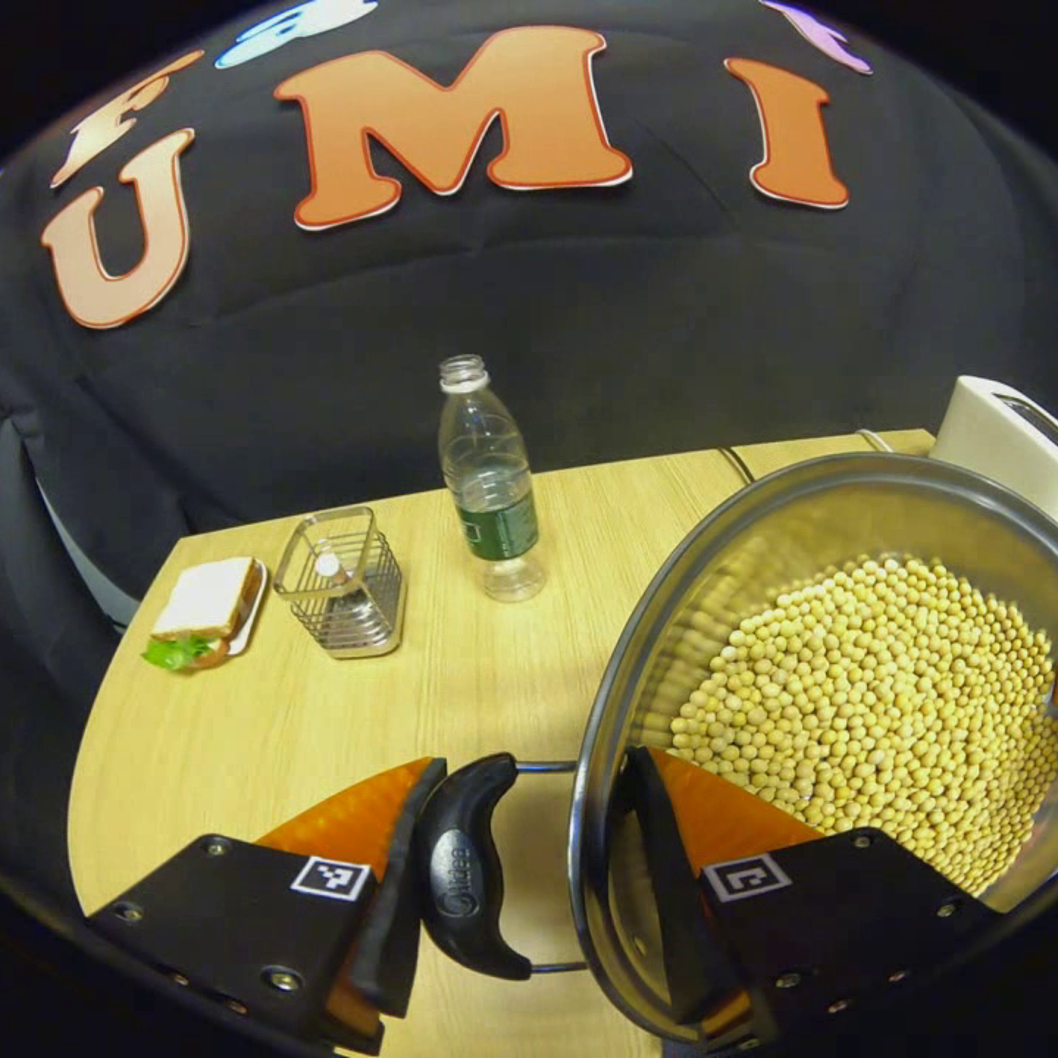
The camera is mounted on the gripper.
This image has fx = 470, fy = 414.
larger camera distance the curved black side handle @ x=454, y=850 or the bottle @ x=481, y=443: bottle
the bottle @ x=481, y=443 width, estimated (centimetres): 6
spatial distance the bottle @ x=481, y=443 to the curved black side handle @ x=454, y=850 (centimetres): 25
